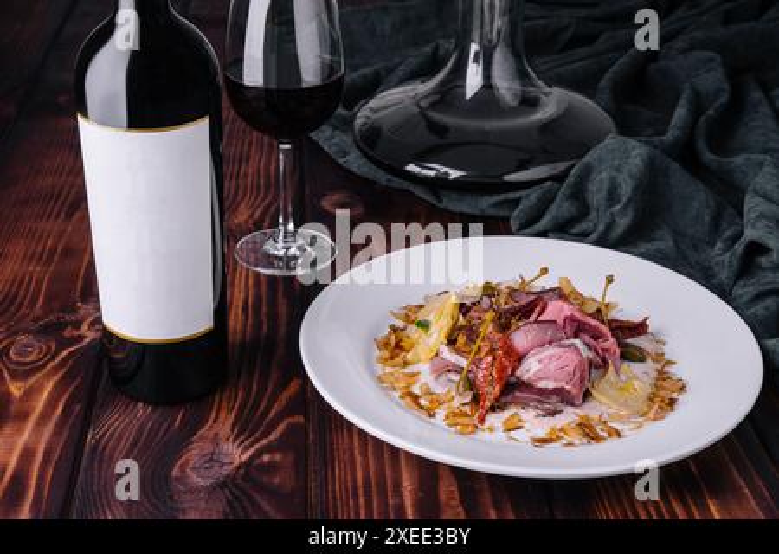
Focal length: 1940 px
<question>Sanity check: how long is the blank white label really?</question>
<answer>11.8 cm end to end.</answer>
